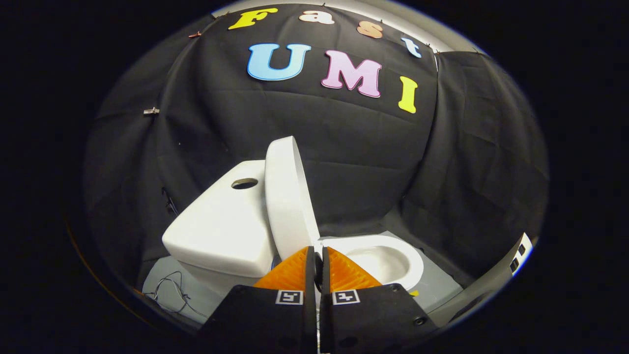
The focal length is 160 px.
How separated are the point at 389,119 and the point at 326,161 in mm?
478

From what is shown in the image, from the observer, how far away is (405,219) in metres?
1.14

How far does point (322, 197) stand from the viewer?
3.045 ft

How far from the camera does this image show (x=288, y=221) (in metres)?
0.14

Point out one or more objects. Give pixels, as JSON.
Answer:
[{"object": "tank", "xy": [221, 230]}, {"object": "bowl", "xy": [393, 258]}, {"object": "loose cable", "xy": [169, 292]}, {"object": "lid", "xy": [287, 196]}]

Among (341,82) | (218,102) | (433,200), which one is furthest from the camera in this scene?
(433,200)

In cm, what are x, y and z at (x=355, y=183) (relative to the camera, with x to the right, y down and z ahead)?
(21.7, -0.3, 93.5)

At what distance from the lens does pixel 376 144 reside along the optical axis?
85.6 centimetres

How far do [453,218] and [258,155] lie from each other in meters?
1.29

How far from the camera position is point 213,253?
0.357ft

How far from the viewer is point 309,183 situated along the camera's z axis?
0.87 metres

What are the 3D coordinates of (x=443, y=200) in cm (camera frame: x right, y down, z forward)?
(87.3, 13.5, 87.6)

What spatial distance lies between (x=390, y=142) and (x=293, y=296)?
990 millimetres

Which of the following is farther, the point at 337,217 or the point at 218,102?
the point at 337,217

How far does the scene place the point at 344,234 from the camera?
1.08 metres

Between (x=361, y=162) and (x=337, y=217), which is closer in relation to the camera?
(x=361, y=162)

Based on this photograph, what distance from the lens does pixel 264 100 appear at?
2.054ft

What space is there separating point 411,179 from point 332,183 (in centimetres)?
63.0
